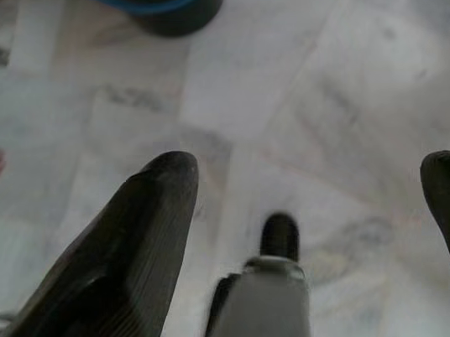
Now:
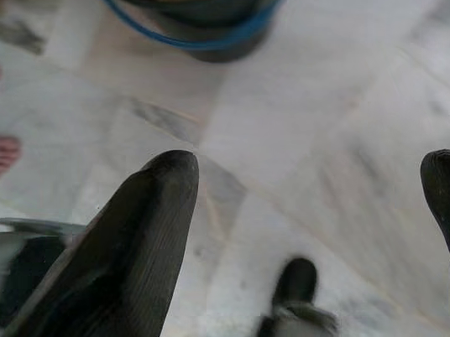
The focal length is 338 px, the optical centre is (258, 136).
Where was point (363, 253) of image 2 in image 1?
[352, 177]
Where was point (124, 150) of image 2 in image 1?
[107, 135]
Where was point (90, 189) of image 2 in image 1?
[80, 180]
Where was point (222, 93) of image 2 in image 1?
[190, 62]
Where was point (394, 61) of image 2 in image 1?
[339, 1]
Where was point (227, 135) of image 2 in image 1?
[202, 98]
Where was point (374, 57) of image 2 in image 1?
[321, 1]
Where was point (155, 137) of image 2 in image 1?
[135, 116]
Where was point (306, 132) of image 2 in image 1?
[275, 80]
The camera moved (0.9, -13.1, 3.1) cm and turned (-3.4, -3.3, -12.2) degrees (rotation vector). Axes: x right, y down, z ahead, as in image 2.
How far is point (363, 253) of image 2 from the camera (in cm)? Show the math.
In image 1: (352, 177)
Lens distortion: small
Corrected for the turn = (352, 177) rotated by (3.4, 3.3, 12.2) degrees = (364, 179)
Parallax in y = 179 - 253 = -74 px
Pixels from centre = 179 - 136 = 43 px
Depth = (focal length * move down - pixels from centre * move ahead) / parallax = (338 * (-13.1) - 43 * 3.1) / (-74) = (-4427.8 - 133.3) / (-74) = -4561.1 / (-74) = 61.6 cm
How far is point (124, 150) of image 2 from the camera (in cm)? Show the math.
In image 1: (107, 135)
Lens distortion: small
Corrected for the turn = (107, 135) rotated by (3.4, 3.3, 12.2) degrees = (135, 86)
Parallax in y = 86 - 150 = -64 px
Pixels from centre = 86 - 136 = -50 px
Depth = (focal length * move down - pixels from centre * move ahead) / parallax = (338 * (-13.1) - (-50) * 3.1) / (-64) = (-4427.8 - (-155)) / (-64) = -4272.8 / (-64) = 66.8 cm
